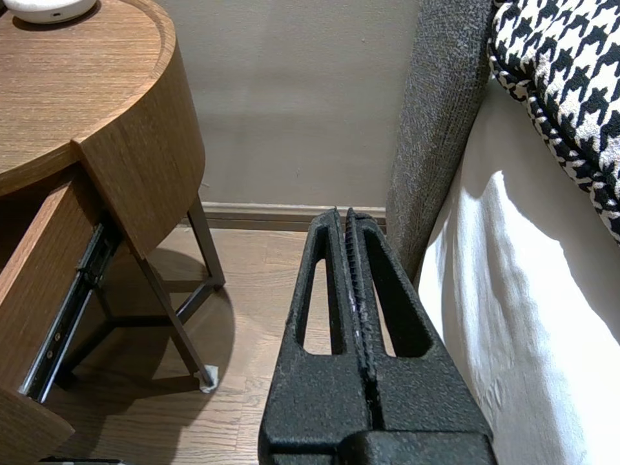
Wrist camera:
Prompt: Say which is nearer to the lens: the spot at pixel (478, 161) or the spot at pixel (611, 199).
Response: spot at pixel (611, 199)

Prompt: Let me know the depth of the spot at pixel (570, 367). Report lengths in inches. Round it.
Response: 10

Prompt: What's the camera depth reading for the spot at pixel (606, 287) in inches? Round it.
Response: 10

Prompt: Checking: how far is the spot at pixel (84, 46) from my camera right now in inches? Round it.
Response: 17

